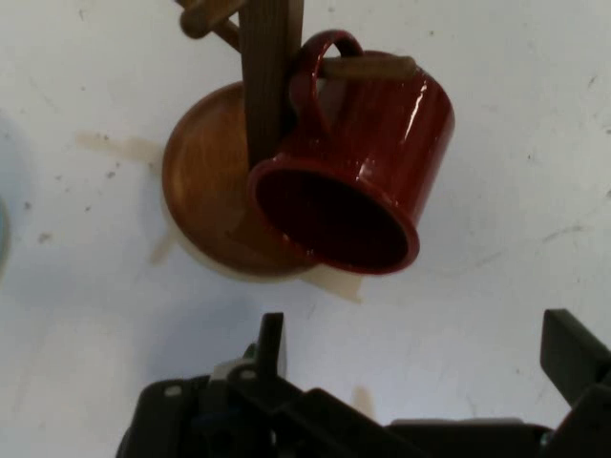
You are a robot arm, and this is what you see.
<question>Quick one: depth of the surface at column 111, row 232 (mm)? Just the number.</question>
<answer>393</answer>
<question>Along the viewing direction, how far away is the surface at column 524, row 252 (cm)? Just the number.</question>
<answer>39.5</answer>
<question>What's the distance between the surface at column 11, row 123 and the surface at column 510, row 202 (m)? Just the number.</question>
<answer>0.360</answer>
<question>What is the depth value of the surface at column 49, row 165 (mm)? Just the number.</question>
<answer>409</answer>
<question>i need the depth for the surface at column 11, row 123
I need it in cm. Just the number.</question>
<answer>42.0</answer>
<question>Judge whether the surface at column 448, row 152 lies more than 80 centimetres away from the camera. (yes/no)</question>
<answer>no</answer>
